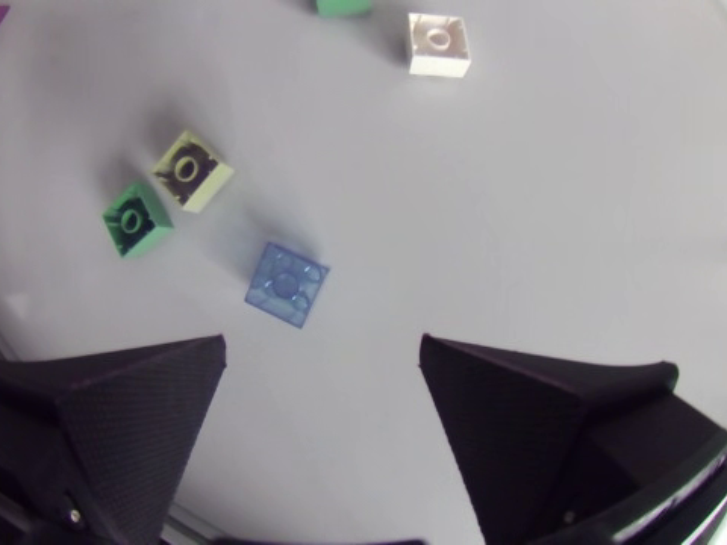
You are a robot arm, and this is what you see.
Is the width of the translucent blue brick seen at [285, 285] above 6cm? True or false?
False.
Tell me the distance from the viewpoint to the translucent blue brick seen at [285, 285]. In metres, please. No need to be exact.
About 0.16m from the camera.
